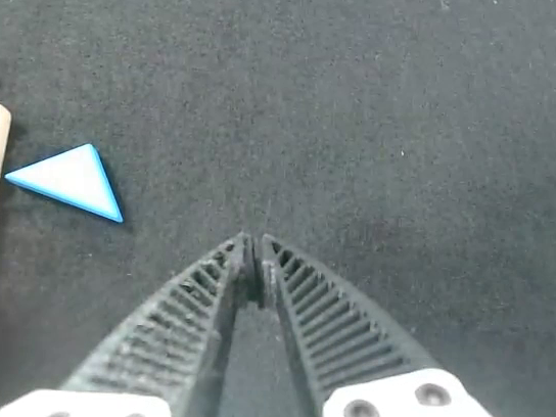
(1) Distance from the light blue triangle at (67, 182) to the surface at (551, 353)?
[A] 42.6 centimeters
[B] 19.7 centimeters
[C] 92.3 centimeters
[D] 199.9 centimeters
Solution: [B] 19.7 centimeters
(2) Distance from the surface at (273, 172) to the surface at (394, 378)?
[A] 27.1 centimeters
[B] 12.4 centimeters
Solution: [B] 12.4 centimeters
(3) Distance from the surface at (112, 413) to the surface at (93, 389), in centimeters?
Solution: 0.9 centimeters
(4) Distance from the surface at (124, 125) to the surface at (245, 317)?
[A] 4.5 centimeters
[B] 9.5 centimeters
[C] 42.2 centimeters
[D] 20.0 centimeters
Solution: [B] 9.5 centimeters
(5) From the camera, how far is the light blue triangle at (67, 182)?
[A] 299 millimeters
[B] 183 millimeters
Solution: [B] 183 millimeters
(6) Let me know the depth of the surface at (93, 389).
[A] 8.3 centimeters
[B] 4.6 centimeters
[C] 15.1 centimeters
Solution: [A] 8.3 centimeters
